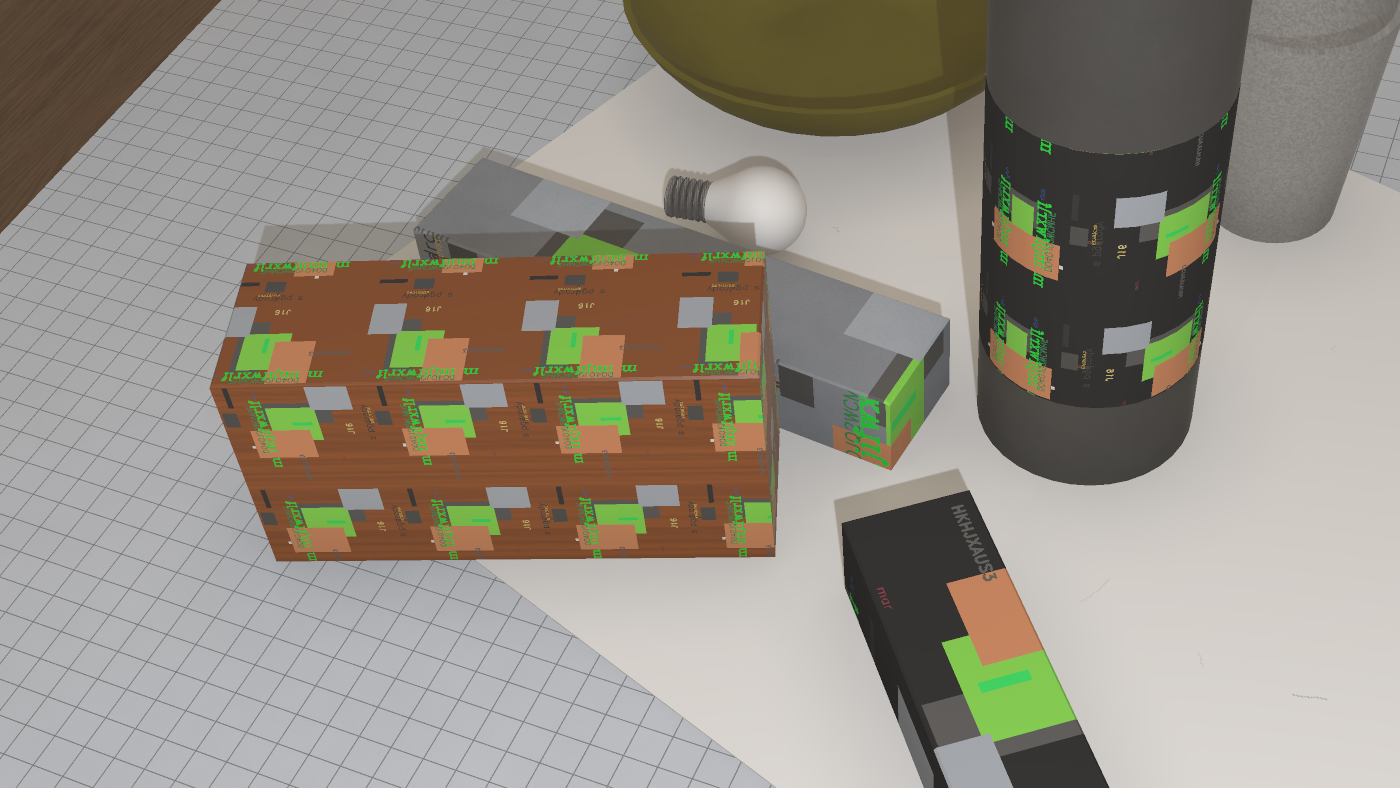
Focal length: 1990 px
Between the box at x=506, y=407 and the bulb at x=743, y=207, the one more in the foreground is the box.
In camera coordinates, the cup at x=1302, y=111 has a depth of 70.6 cm.
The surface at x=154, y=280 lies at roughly 80.3 cm from the camera.
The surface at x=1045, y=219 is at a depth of 60.9 cm.
